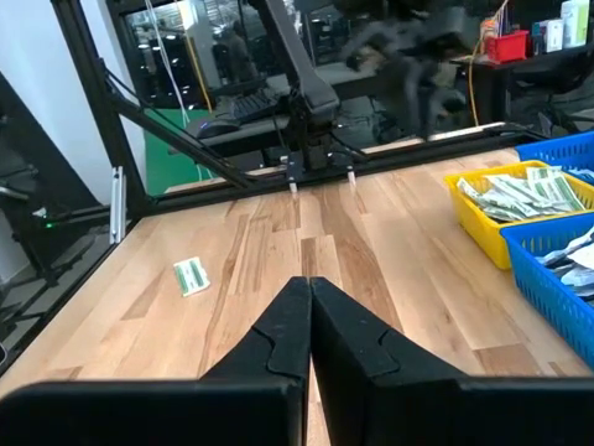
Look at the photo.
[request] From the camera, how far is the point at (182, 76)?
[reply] 374 cm.
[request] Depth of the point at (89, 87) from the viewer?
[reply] 66 cm.
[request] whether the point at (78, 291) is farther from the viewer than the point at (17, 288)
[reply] No.
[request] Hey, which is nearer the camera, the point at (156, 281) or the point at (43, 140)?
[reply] The point at (156, 281).
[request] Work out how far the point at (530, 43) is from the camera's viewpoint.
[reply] 226 cm.
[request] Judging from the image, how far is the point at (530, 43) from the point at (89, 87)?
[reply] 241 cm.
